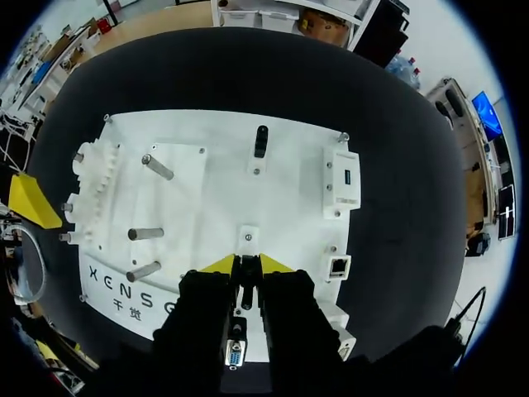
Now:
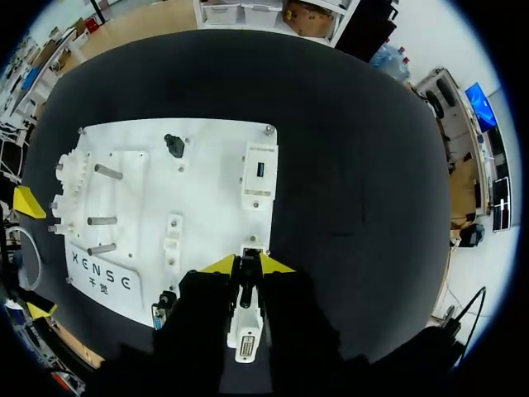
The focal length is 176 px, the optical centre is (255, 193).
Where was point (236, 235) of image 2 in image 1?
[317, 246]
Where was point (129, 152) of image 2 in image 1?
[182, 146]
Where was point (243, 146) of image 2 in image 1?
[321, 151]
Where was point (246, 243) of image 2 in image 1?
[330, 254]
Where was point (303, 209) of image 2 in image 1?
[369, 217]
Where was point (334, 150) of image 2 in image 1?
[388, 161]
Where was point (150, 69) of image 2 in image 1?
[194, 58]
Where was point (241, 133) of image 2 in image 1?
[317, 138]
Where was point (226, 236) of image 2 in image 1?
[308, 248]
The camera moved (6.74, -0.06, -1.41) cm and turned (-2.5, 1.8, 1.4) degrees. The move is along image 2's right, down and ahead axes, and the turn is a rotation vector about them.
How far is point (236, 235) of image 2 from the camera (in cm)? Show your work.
Match in image 1: (317, 246)
Lens distortion: too large to triangulate
Depth by eye ≈ 15.6 cm
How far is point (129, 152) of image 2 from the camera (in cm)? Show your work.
Match in image 1: (182, 146)
Lens distortion: too large to triangulate
Depth by eye ≈ 15.5 cm
